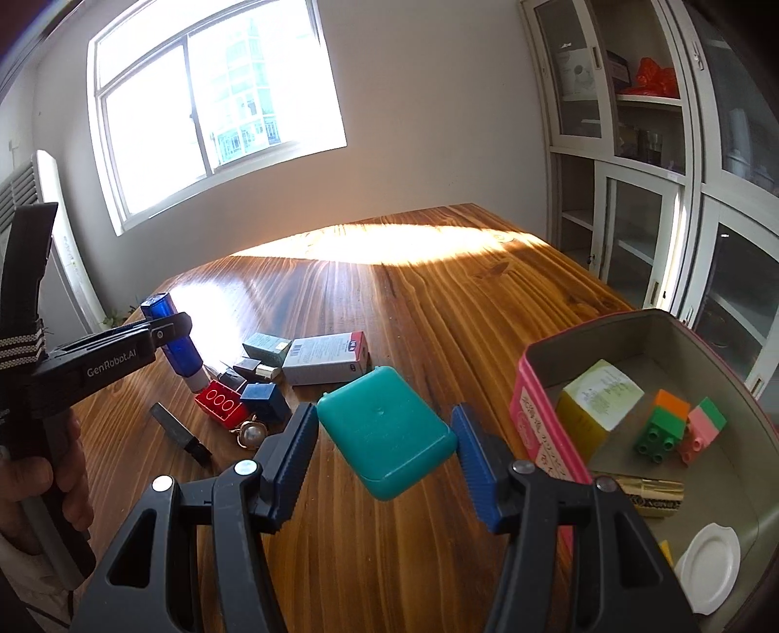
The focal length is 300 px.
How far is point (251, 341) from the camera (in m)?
0.313
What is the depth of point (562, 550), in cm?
11.7
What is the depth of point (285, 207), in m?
1.192
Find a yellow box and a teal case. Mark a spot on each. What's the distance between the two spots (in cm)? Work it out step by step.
Yellow box: pixel (593, 403), depth ~ 14.6 cm
Teal case: pixel (388, 434), depth ~ 10.5 cm
Difference across the image ~ 12.6 cm
Depth difference = 14.6 - 10.5 = 4.1 cm
Distance = sqrt(difference across the image**2 + depth difference**2) = sqrt(12.6**2 + 4.1**2) = 13.3 cm
